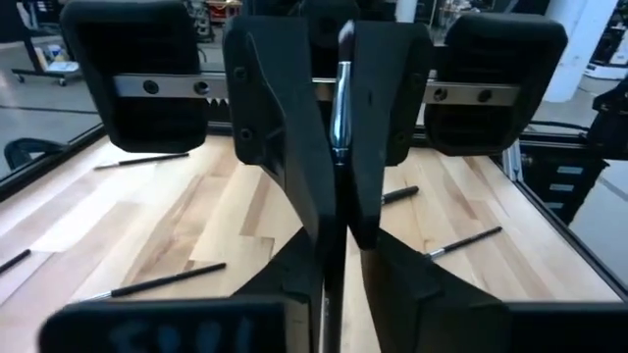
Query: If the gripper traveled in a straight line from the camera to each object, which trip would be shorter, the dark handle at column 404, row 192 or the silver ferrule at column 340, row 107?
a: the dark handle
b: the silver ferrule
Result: b
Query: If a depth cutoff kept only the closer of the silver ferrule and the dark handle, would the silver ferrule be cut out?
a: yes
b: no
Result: b
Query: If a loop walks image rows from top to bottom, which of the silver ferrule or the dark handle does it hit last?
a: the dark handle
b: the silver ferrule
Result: a
